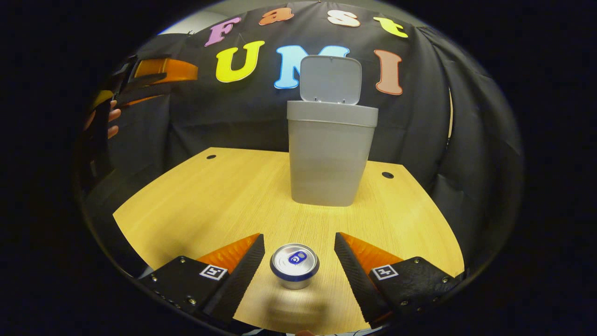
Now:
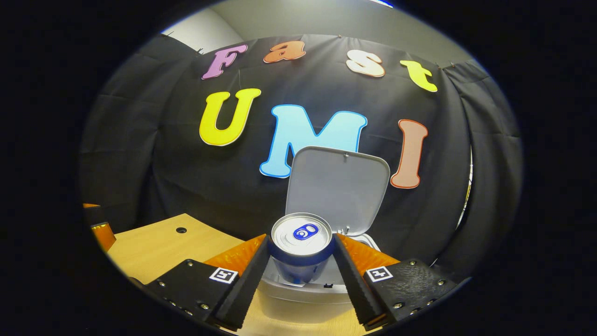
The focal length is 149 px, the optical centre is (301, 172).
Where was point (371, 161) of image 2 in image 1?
[349, 61]
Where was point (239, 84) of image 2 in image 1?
[243, 41]
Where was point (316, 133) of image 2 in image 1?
hidden
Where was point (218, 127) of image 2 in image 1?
[233, 69]
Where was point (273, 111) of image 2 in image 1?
[277, 50]
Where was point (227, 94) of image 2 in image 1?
[235, 48]
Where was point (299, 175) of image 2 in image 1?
[307, 71]
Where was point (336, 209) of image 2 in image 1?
[333, 89]
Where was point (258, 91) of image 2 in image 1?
[262, 42]
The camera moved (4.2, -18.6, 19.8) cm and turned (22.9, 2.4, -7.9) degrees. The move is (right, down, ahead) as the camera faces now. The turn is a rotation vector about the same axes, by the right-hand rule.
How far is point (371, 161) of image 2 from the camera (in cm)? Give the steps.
Match in image 1: (349, 61)
Lens distortion: too large to triangulate
Estimated depth ≈ 24.3 cm
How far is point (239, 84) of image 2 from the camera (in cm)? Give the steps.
Match in image 1: (243, 41)
Lens distortion: too large to triangulate
Estimated depth ≈ 52.9 cm
